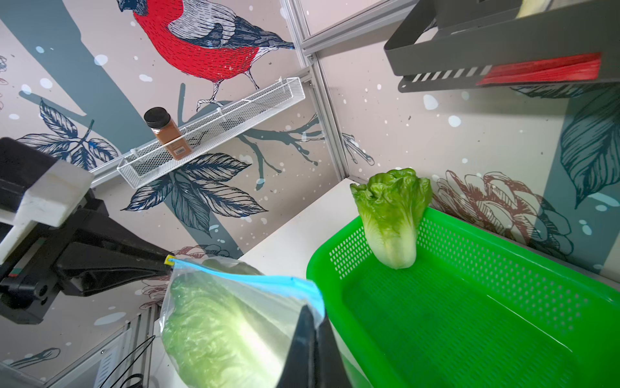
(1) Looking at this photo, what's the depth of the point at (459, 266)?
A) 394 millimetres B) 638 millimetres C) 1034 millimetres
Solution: A
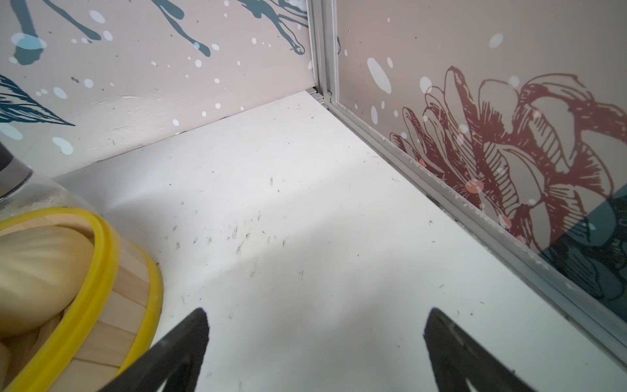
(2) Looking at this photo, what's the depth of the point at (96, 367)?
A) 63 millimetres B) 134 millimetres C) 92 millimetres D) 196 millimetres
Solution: B
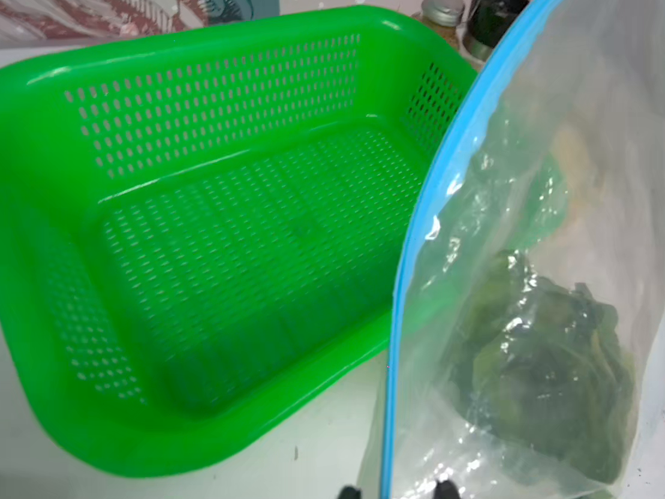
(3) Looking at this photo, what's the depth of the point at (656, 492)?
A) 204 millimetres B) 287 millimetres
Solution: B
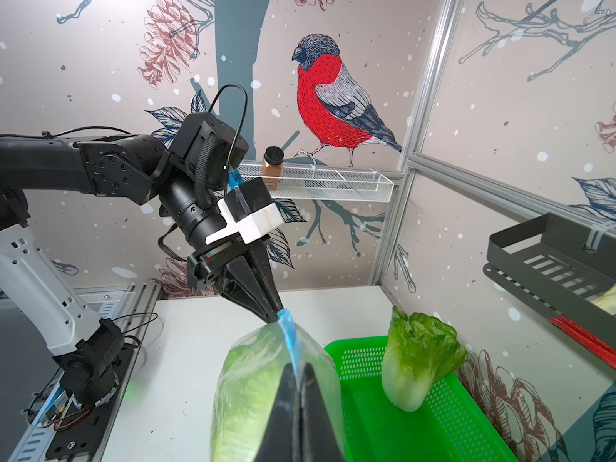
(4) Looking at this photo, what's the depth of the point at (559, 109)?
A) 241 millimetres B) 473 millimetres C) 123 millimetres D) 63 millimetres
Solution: B
